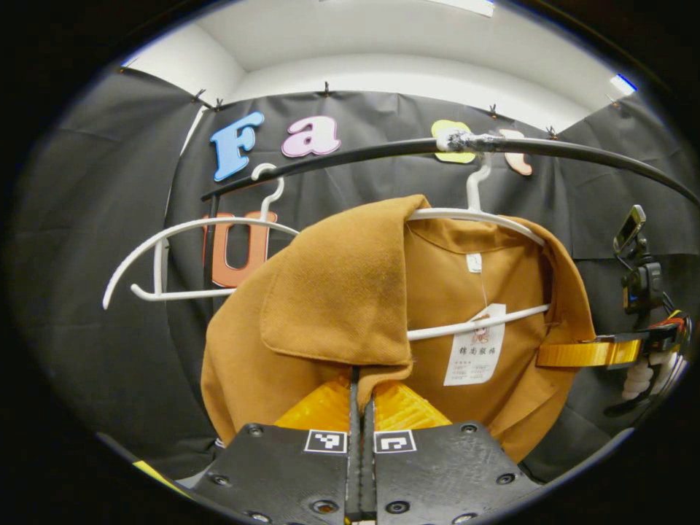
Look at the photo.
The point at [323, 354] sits 10.0 cm from the camera.
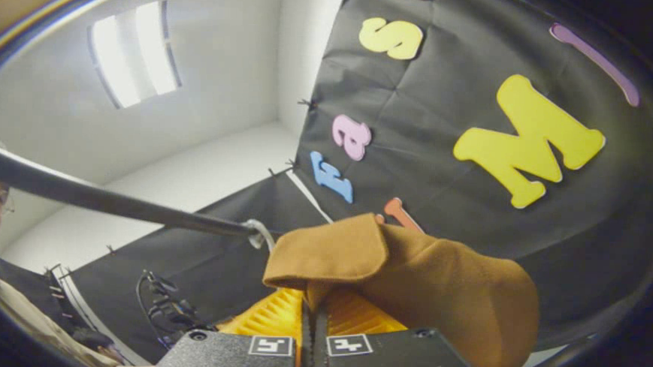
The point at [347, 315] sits 8.8 cm from the camera.
